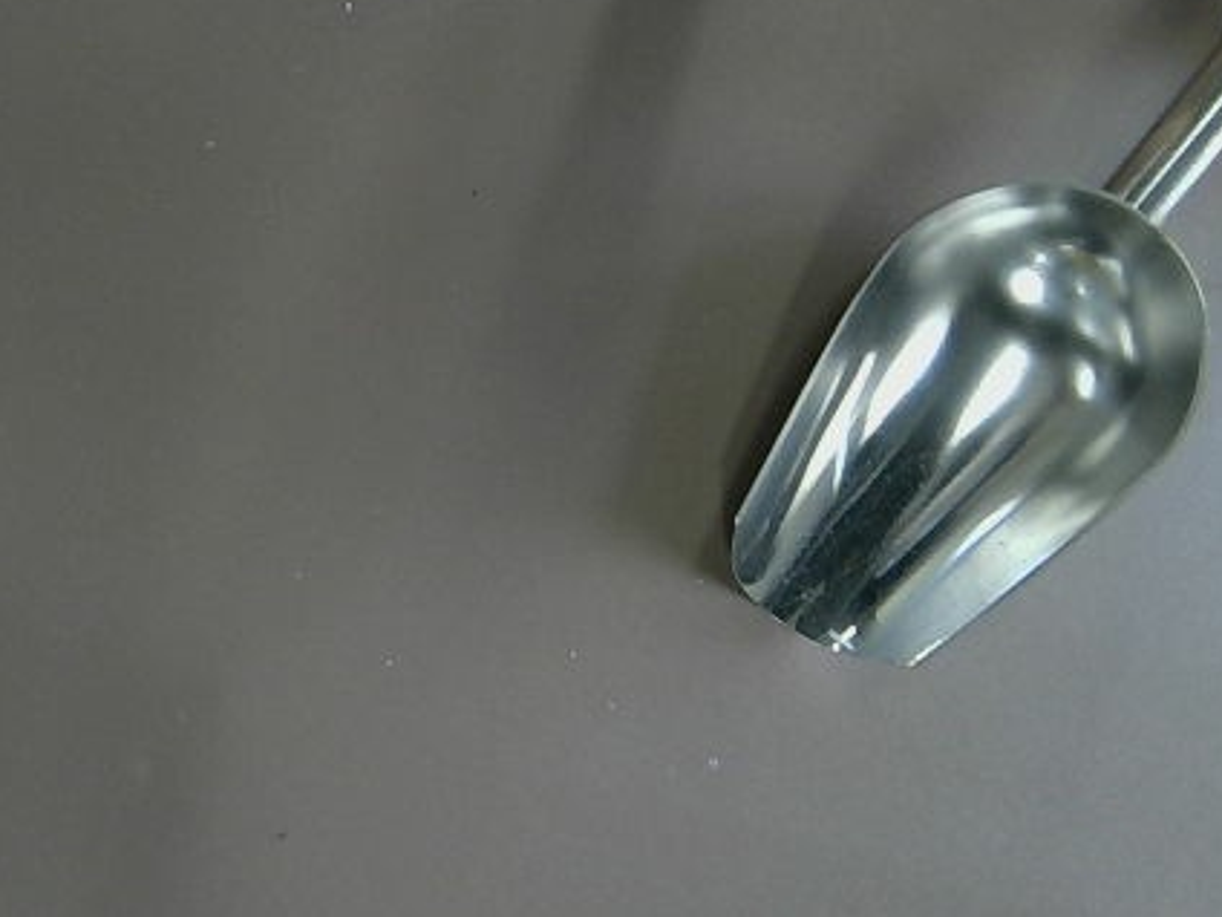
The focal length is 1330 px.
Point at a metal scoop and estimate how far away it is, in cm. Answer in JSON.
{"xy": [1007, 370], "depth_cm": 37.8}
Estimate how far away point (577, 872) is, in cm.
39.0
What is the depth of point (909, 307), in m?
0.367
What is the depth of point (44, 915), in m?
0.375
